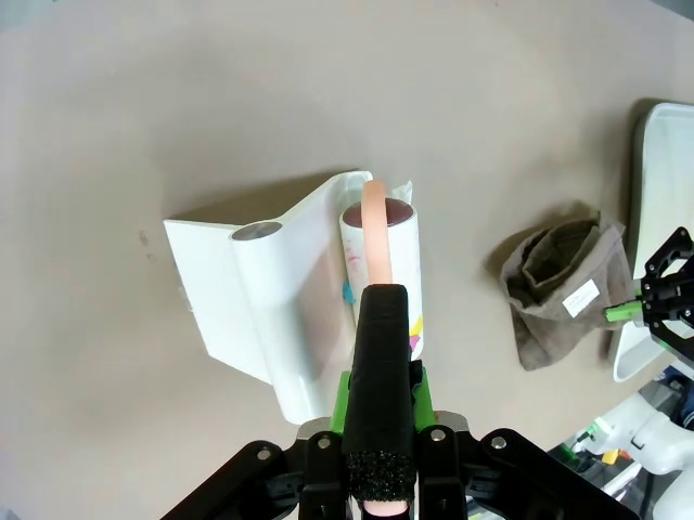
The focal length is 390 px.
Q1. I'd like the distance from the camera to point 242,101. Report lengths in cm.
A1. about 21.9 cm

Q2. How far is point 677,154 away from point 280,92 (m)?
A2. about 0.476 m

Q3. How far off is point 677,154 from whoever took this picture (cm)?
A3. about 35.6 cm

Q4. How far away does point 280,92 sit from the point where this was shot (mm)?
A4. about 224 mm

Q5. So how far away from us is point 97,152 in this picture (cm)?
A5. about 20.1 cm

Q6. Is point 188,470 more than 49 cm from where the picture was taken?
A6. no

